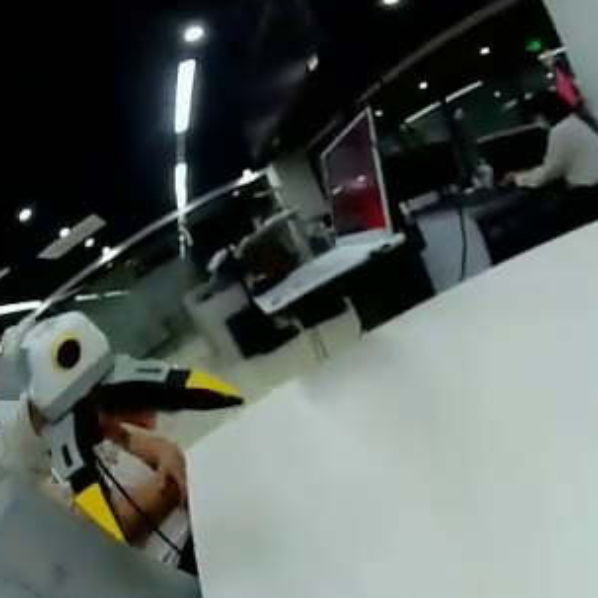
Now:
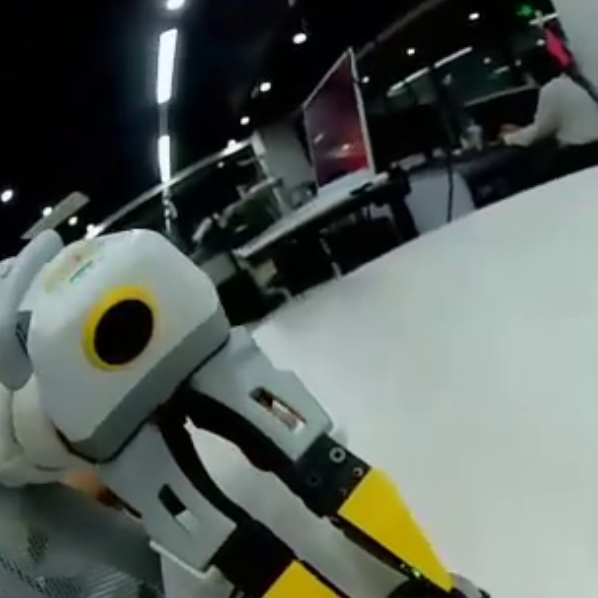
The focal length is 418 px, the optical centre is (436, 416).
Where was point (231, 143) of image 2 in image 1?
[247, 172]
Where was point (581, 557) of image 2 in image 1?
out of view
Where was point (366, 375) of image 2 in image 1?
[391, 449]
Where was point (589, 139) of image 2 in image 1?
[597, 180]
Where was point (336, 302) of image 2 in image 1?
[360, 366]
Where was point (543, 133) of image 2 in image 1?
[553, 175]
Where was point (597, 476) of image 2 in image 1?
[589, 557]
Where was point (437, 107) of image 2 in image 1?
[449, 145]
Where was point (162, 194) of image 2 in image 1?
[178, 221]
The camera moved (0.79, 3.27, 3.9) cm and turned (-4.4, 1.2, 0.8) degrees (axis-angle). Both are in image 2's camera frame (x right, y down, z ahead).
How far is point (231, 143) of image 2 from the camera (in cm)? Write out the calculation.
Same point in image 1: (247, 172)
Lens distortion: too large to triangulate
Estimated depth: about 354.3 cm
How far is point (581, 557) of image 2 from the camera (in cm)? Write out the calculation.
Same point in image 1: out of view, so can't triangulate
Estimated depth: about 15.0 cm
